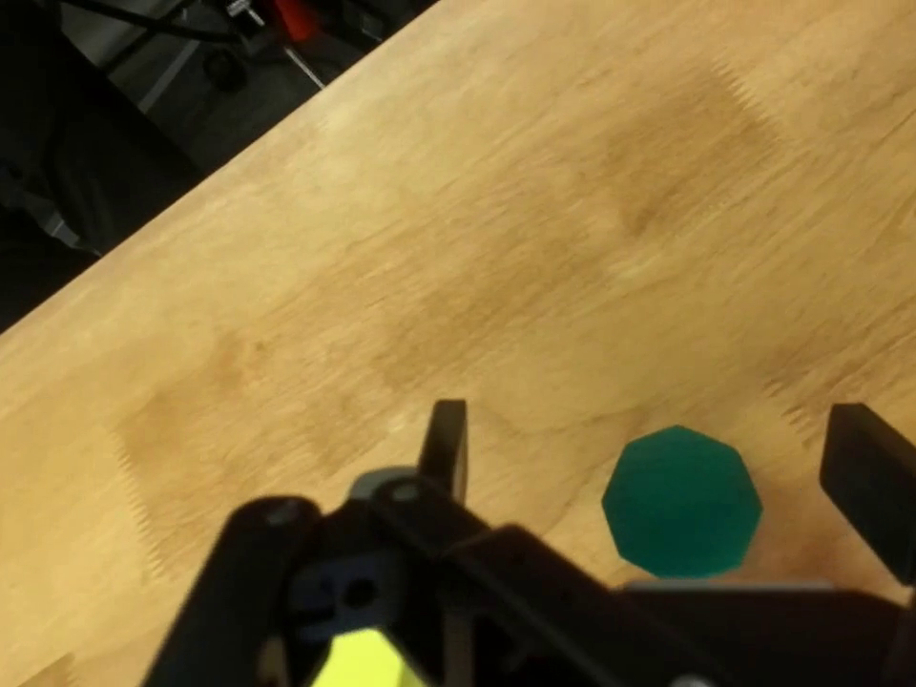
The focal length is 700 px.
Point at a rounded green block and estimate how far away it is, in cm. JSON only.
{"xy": [683, 504], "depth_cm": 17.1}
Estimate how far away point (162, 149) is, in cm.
69.9
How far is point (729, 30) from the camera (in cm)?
24.3
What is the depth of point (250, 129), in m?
1.261
